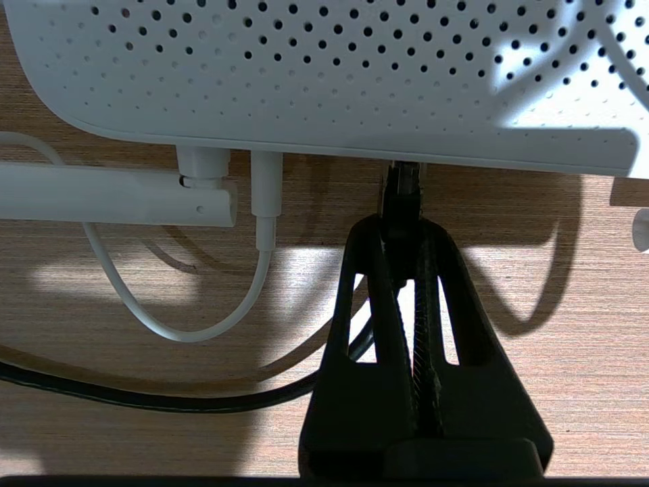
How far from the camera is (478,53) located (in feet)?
0.295

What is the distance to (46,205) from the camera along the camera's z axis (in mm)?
118

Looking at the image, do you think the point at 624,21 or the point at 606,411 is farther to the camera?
the point at 606,411

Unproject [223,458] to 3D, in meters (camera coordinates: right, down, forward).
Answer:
(-0.041, 0.088, 0.181)

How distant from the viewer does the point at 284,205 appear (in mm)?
142

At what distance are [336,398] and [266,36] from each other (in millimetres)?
73

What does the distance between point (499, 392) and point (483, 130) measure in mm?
56

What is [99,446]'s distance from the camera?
0.601 feet

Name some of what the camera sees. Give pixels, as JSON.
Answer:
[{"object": "black ethernet cable", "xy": [401, 192]}]

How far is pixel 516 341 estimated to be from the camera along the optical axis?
0.503 ft

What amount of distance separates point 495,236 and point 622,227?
0.042 metres

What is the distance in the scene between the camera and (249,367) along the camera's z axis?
0.165 m

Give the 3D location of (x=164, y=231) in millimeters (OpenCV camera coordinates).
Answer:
(-53, -4, 150)

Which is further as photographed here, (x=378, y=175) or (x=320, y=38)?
(x=378, y=175)

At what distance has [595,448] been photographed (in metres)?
0.166

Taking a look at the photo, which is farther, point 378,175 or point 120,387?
point 120,387

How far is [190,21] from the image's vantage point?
9.3cm

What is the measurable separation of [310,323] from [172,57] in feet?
0.313
